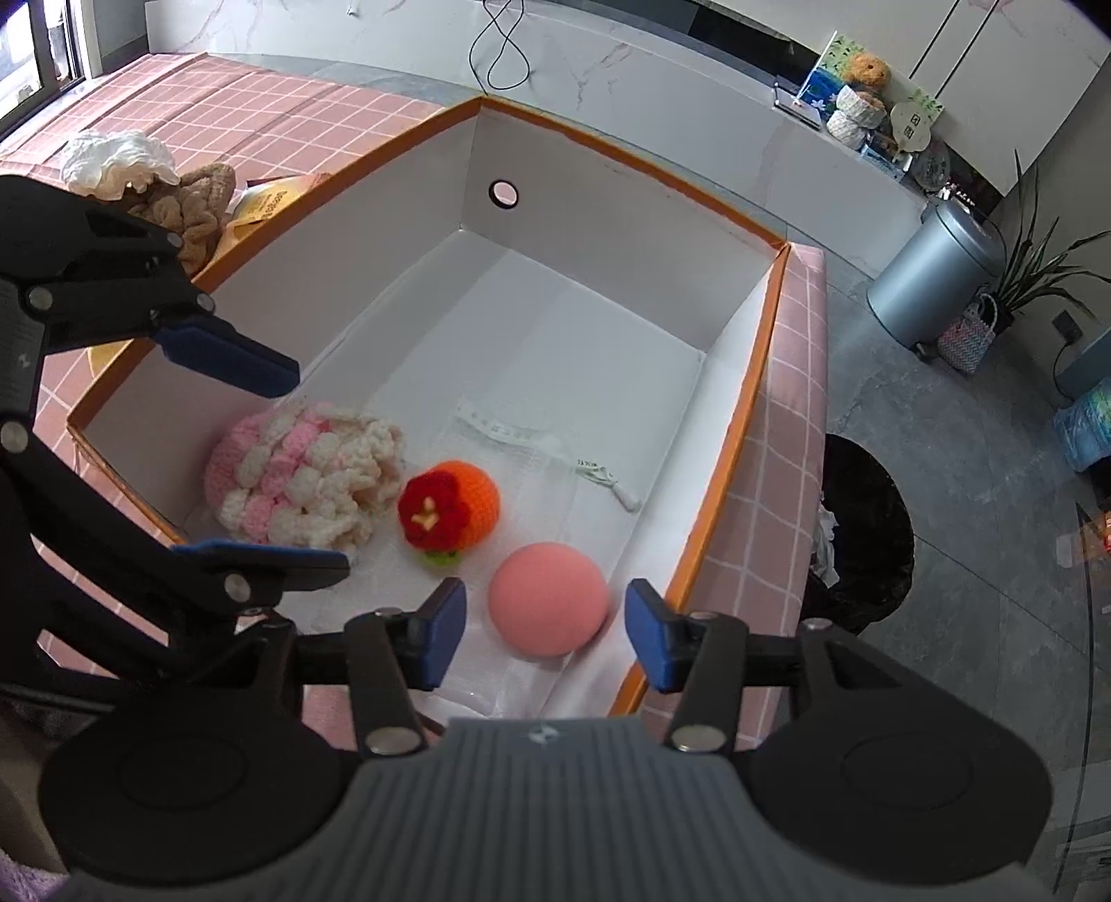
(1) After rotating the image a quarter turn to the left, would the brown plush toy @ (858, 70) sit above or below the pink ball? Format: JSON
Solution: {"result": "above"}
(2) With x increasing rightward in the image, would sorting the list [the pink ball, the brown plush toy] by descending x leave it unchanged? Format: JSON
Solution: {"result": "no"}
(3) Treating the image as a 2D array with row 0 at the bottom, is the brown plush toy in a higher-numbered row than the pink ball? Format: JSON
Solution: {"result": "yes"}
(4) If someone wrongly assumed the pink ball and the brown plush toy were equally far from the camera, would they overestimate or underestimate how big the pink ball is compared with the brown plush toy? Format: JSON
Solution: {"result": "overestimate"}
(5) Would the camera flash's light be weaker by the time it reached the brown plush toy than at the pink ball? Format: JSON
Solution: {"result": "yes"}
